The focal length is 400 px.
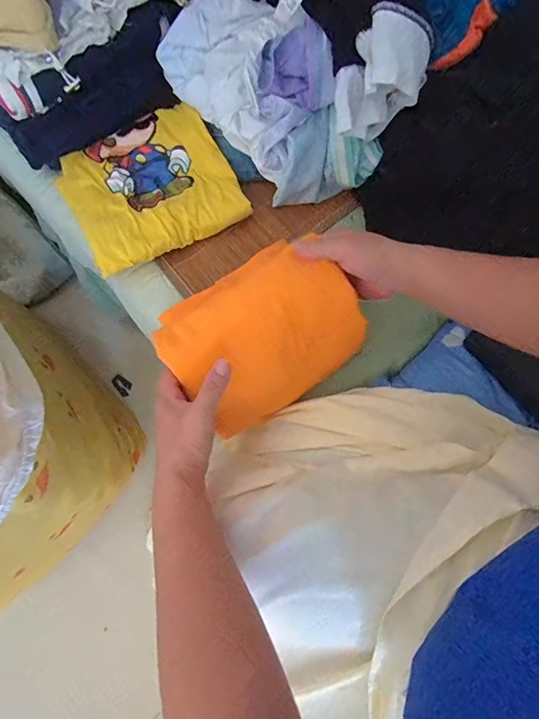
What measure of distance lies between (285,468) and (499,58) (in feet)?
1.765

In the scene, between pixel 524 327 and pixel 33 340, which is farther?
pixel 33 340

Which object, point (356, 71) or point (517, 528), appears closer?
point (517, 528)

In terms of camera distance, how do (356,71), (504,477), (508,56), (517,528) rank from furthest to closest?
1. (508,56)
2. (356,71)
3. (504,477)
4. (517,528)

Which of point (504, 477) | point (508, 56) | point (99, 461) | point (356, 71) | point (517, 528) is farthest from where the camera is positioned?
point (99, 461)

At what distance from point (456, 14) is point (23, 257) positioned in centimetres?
88.4

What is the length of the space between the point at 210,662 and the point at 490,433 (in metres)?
0.345

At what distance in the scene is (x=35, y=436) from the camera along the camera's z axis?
44.6cm

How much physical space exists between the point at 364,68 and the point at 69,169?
15.26 inches

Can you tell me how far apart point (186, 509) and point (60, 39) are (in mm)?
483

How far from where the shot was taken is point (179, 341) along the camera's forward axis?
1.308 ft

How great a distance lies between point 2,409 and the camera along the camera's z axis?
409 mm

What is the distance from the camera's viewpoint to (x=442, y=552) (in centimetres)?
33.4

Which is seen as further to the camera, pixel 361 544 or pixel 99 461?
pixel 99 461

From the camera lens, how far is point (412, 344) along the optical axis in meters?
0.523

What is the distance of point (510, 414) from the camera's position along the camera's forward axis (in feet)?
1.535

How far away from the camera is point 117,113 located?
0.539m

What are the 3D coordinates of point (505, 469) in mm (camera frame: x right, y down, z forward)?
(229, 107, 384)

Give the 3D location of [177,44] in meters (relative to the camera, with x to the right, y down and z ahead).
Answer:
(-0.116, -0.398, 0.500)

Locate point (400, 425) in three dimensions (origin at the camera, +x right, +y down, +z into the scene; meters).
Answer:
(0.140, 0.071, 0.424)

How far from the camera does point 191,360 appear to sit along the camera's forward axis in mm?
402

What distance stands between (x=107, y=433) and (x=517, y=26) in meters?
0.822

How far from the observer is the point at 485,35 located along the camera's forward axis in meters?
0.466
